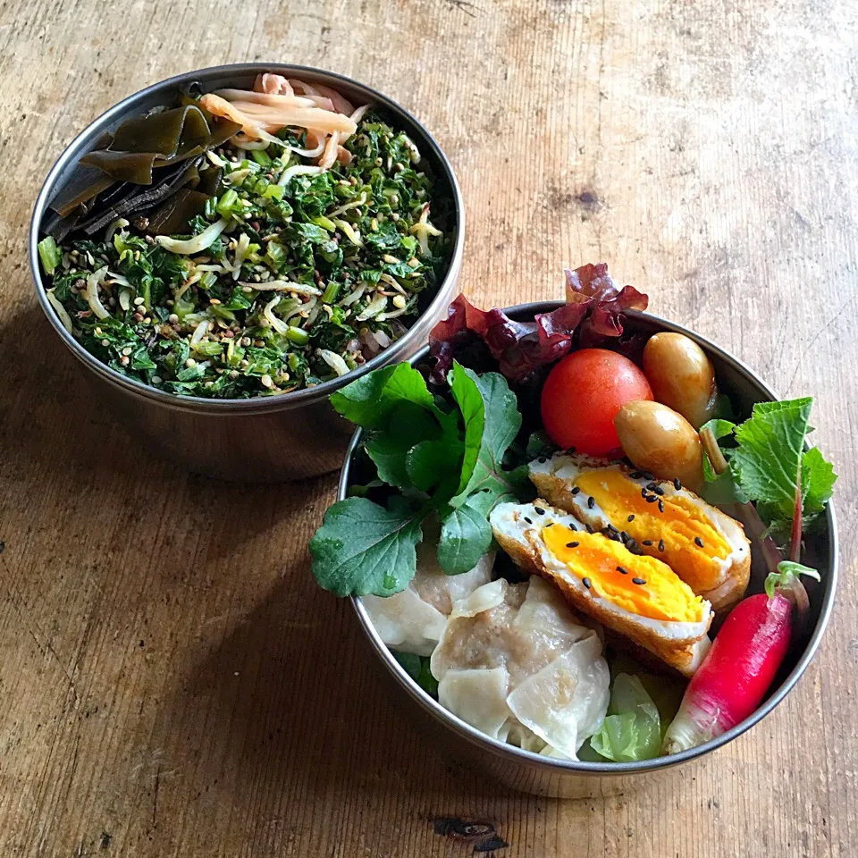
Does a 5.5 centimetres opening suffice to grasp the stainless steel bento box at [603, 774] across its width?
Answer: Nope.
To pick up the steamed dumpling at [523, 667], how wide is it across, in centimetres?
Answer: 4.8 centimetres.
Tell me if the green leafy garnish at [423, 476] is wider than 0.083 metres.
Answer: Nope.
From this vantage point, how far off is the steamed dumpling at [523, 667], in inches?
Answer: 14.0 inches.
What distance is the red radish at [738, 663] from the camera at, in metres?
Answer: 0.349 metres.
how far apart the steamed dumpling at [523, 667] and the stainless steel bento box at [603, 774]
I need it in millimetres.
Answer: 35 millimetres.
